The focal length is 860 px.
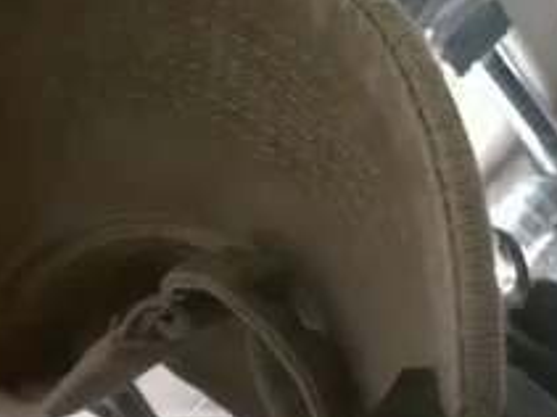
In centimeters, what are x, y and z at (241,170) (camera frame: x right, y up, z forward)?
(-0.6, 0.7, 16.0)

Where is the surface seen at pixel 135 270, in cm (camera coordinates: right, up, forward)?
(-3.0, -1.4, 18.9)

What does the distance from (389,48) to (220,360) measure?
0.109 m

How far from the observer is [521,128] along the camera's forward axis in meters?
4.152

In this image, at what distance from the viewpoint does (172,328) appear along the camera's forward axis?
0.587 ft

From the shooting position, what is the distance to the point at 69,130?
0.565 feet

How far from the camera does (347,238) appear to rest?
5.79 inches

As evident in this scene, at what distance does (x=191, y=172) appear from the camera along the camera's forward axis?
16.9 cm

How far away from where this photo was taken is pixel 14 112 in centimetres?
17.0

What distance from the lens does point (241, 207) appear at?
0.167 meters

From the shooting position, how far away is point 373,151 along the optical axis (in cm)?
12.4

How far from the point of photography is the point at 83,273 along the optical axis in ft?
0.630

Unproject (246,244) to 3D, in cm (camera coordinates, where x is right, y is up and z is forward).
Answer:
(-0.6, -0.7, 17.3)

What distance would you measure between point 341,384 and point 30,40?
0.083m

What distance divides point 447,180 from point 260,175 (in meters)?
0.069
